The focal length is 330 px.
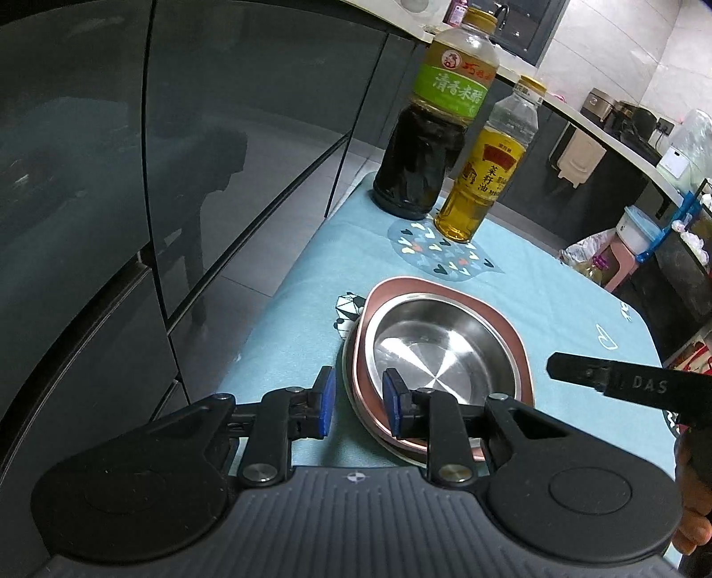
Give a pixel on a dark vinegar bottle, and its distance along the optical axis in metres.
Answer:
(423, 151), 0.326 metres

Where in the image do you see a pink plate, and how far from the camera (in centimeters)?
[519,351], 23.4 centimeters

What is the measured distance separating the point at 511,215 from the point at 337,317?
169.9 cm

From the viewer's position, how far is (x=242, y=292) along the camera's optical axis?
0.52 metres

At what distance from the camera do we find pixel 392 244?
1.120 feet

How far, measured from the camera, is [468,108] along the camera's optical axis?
283 mm

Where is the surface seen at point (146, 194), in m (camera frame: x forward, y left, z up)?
(0.196, 0.149, 0.074)

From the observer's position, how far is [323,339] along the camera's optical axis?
0.24m

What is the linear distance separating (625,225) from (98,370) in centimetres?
159.6

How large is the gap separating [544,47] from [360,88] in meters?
1.72

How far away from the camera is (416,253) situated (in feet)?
1.13

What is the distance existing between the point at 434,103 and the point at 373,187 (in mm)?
150

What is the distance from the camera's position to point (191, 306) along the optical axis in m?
0.35

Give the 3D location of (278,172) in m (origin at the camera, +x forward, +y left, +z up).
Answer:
(0.460, 0.113, 0.186)

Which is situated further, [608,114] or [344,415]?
[608,114]

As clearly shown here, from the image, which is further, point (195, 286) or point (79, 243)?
point (195, 286)

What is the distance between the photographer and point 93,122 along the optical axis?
11.6cm

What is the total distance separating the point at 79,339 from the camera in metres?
0.18

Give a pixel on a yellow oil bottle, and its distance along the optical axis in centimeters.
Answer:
(485,178), 32.6 centimeters

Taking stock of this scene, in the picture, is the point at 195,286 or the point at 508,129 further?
the point at 195,286

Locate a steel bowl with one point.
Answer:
(427, 351)

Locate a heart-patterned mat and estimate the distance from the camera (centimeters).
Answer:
(441, 258), 35.4 centimeters
